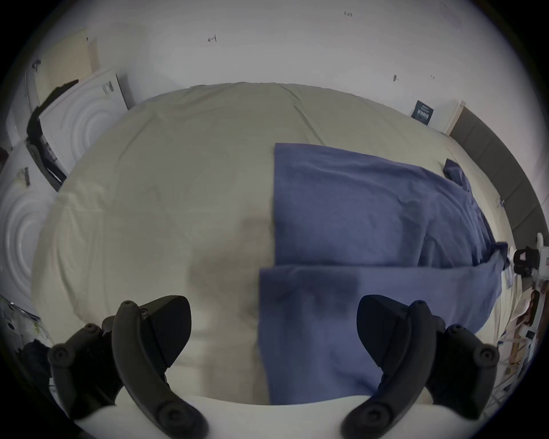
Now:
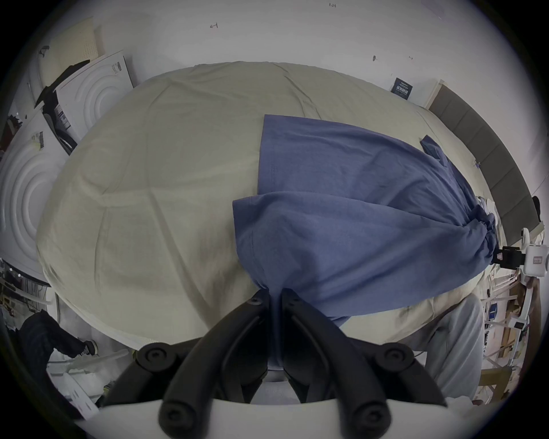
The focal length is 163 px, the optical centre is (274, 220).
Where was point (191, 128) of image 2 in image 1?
[154, 234]
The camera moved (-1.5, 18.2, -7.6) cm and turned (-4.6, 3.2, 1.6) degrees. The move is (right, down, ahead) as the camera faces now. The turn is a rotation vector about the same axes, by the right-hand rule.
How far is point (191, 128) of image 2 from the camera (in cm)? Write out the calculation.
Same point in image 1: (154, 234)
Lens distortion: too large to triangulate
Estimated depth: about 25.0 cm
